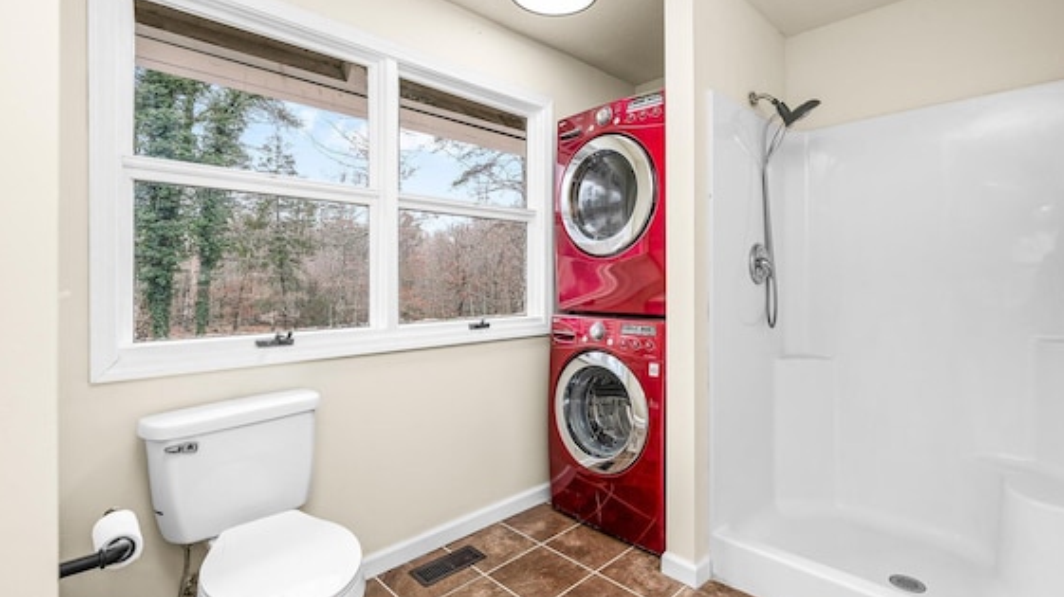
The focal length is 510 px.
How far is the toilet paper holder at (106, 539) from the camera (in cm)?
117.5
